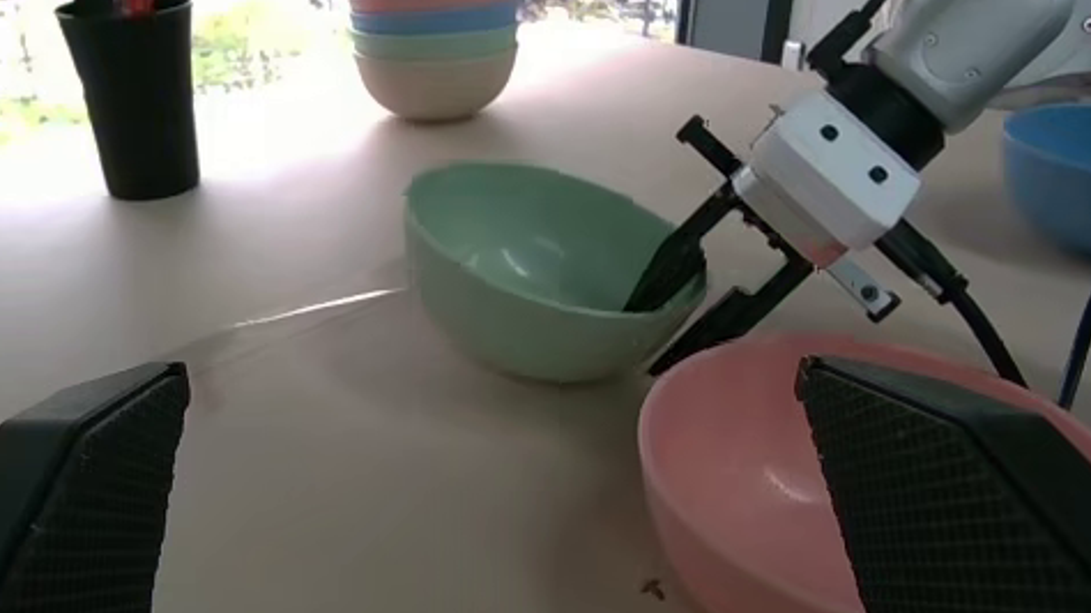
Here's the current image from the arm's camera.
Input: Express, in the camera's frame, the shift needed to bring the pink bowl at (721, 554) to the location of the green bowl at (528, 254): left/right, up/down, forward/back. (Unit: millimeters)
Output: Left: 22 millimeters, up: 86 millimeters, forward: 206 millimeters
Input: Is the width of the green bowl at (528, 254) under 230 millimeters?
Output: Yes
